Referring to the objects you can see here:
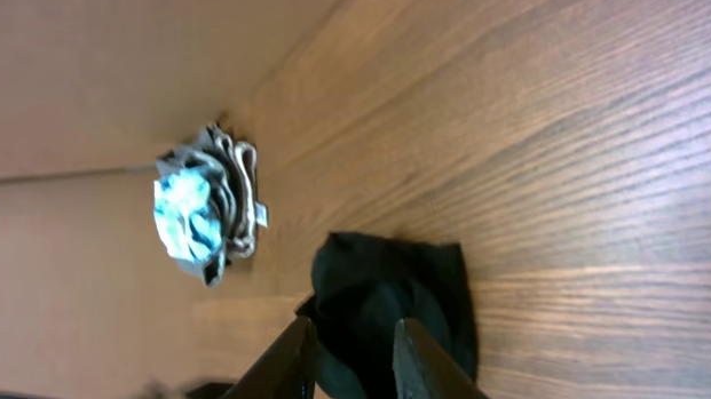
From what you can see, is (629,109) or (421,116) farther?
(421,116)

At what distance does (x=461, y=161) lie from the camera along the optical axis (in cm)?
36.8

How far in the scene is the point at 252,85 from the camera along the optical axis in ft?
2.17

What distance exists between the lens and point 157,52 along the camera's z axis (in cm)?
50.0

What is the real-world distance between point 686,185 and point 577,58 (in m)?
0.12

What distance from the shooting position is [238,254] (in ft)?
2.27

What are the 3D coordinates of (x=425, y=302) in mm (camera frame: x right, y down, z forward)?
(66, 98, 353)

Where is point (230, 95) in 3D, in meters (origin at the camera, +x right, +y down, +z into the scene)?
(-0.230, -0.192, 0.683)

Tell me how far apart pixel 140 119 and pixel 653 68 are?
746 millimetres

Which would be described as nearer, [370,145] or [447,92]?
[447,92]

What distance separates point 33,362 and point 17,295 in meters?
0.15

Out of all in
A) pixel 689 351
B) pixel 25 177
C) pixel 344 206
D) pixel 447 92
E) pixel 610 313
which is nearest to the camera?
pixel 689 351

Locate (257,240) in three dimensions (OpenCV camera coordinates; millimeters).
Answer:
(-184, 77, 696)

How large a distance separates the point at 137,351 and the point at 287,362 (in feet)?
3.53

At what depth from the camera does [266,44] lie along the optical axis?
0.55 m

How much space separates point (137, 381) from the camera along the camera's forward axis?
36.48 inches

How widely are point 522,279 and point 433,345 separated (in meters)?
0.29

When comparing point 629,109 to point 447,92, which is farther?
point 447,92

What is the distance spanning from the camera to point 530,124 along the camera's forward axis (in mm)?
317

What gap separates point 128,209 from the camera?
37.56 inches

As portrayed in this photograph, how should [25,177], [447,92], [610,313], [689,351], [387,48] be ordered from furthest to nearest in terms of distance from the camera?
1. [25,177]
2. [387,48]
3. [447,92]
4. [610,313]
5. [689,351]

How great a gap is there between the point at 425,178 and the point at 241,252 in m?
0.43

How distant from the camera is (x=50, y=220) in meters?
0.85
